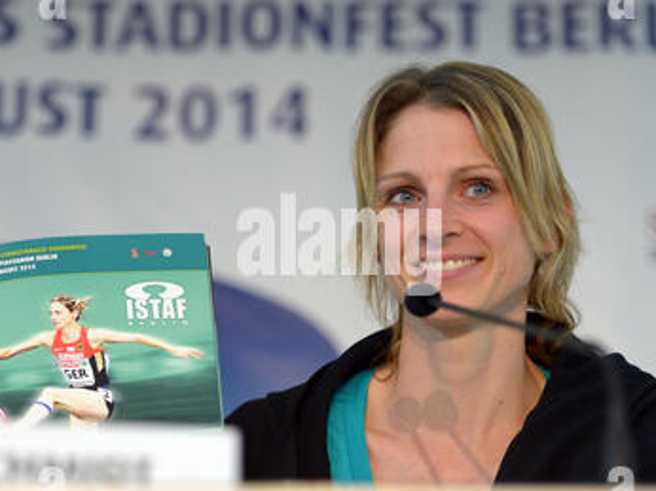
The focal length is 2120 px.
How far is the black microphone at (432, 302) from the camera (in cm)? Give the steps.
Opposite edges: (410, 287), (568, 338)
True size across the line of sight ~ 13.1 cm
Size in pixels = sqrt((568 - 410)**2 + (338 - 287)**2) = 166 px
Distance from the camera = focal length * true size / size in pixels = 2120 * 13.1 / 166 = 167.3 cm
